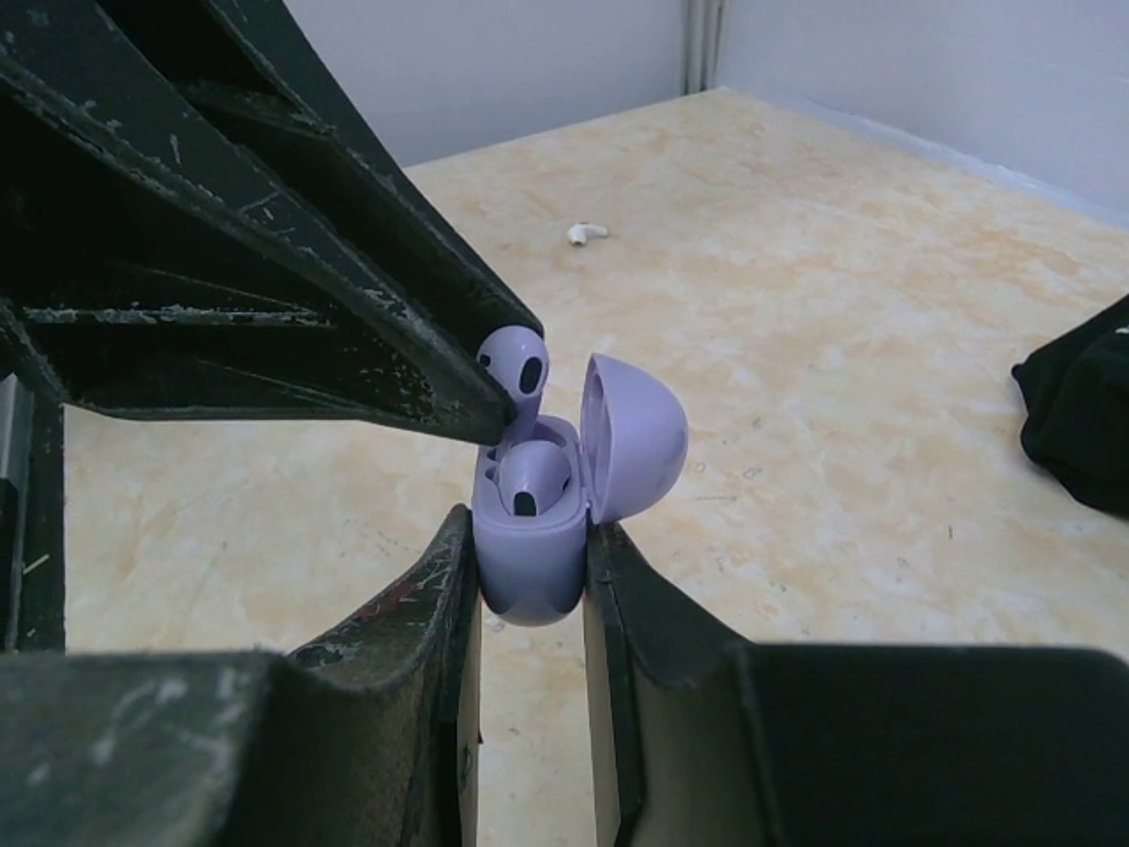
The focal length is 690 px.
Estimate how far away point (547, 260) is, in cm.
51.6
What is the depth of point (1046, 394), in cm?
33.1
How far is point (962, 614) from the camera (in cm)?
27.7
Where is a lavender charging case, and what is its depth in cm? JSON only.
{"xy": [625, 457], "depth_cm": 11.1}
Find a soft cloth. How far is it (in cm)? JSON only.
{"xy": [1071, 380], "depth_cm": 31.4}
